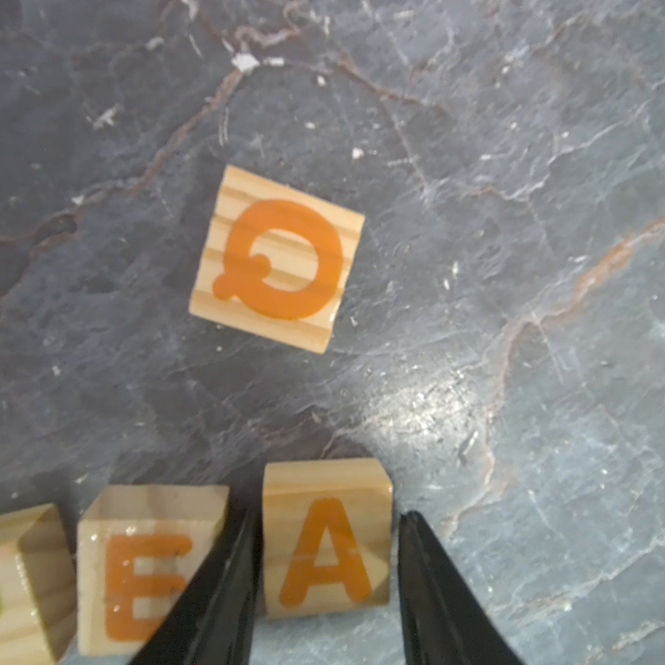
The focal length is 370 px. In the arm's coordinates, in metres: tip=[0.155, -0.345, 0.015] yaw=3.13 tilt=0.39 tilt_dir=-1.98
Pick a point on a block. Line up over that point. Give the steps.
Block: at (326, 547)
Spot straight below the gripper: (325, 533)
Gap right in the picture ~ -0.002 m
Gap up in the picture ~ 0.003 m
Picture right, in the arm's axes = (cos(yaw), sin(yaw)) = (cos(3.13), sin(3.13)) = (-1.000, 0.012)
Picture up, in the arm's axes = (-sin(yaw), cos(yaw)) = (-0.012, -1.000)
Move = gap right * picture right + gap up * picture up = -0.002 * (-1.000, 0.012) + 0.003 * (-0.012, -1.000) = (0.002, -0.003) m
New position = tip + move = (0.155, -0.345) + (0.002, -0.003) = (0.157, -0.348) m
Length of the move = sqrt(0.002**2 + (-0.003)**2) = 0.004 m
Lined up before the move (within 0.02 m)? 0.004 < 0.02, so yes
